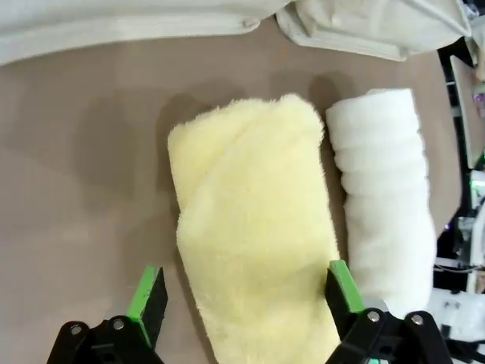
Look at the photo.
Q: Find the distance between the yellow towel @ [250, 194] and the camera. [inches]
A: Approximately 5.0 inches.
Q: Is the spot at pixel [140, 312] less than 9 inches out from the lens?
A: yes
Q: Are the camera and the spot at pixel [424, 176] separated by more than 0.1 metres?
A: yes
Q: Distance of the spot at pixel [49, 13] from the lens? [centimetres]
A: 9.5 centimetres, roughly.
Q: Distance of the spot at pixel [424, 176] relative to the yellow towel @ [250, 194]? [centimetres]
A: Around 17.5 centimetres, point to point.
